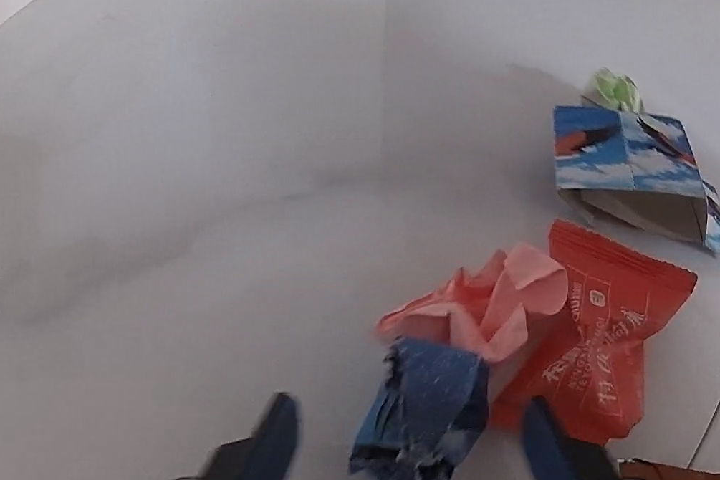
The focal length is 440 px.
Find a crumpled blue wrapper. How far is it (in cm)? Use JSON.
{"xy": [416, 443], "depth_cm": 10.7}
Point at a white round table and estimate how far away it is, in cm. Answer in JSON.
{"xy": [200, 190], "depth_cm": 16.9}
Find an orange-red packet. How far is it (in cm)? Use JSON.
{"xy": [602, 349], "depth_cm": 12.7}
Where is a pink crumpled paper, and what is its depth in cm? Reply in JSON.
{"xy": [488, 299], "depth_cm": 13.5}
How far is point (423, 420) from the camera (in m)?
0.11
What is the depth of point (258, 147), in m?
0.18
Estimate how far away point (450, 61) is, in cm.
21.2
